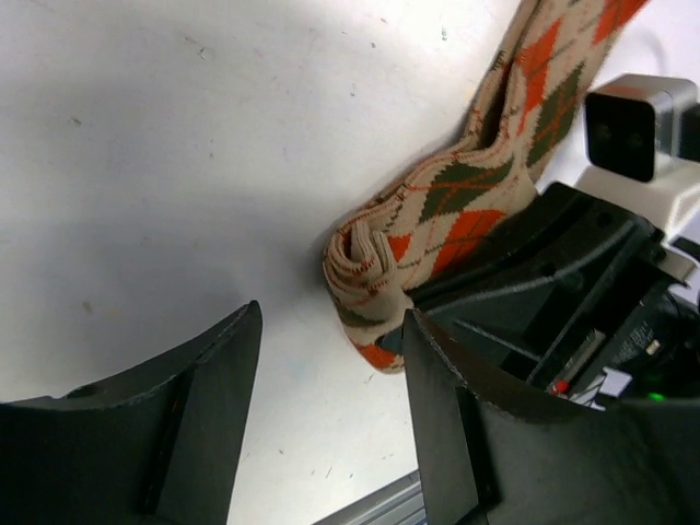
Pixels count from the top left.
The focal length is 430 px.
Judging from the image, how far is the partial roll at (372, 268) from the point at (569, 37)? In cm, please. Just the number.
14.6
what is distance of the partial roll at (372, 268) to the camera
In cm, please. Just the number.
16.3
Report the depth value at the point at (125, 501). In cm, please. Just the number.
6.6
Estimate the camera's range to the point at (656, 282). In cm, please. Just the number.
18.5
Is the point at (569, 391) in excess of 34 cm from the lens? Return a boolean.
False
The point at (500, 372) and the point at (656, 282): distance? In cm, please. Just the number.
14.1
